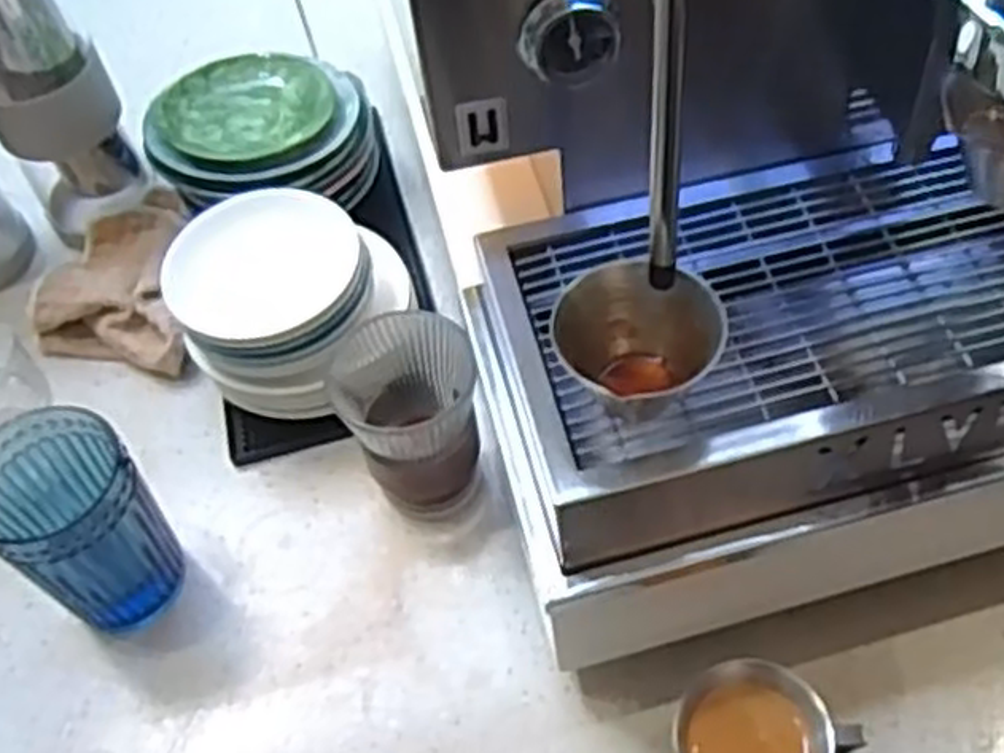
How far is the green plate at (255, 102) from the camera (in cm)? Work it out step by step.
Opposite edges: (155, 126), (335, 90)
Real size ≈ 13.0 cm
Size in the image = √((335 - 155)² + (126 - 90)²) = 184 px
Focal length ≈ 1060 px
Depth = focal length × real size / size in the image = 1060 × 13.0 / 184 = 74.9 cm
